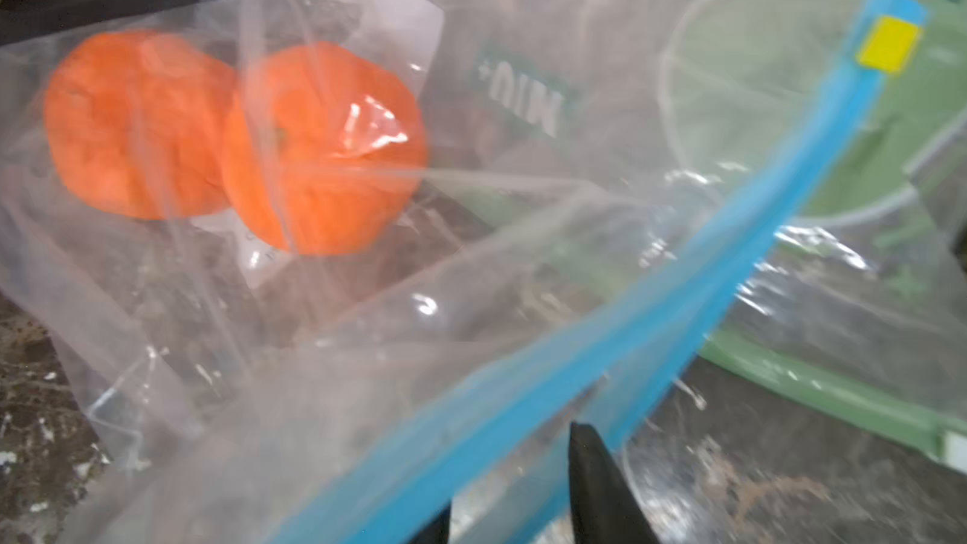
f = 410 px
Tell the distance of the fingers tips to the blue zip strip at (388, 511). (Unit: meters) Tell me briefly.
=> 0.034 m, roughly.
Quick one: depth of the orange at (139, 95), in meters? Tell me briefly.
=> Maybe 0.145 m.
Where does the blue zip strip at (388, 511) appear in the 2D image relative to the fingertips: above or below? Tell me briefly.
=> The blue zip strip at (388, 511) appears below the fingertips in the 2D image.
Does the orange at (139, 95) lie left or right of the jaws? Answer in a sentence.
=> I'm going with left.
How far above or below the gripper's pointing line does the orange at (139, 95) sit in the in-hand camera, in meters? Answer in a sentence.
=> The orange at (139, 95) is 0.060 m up.
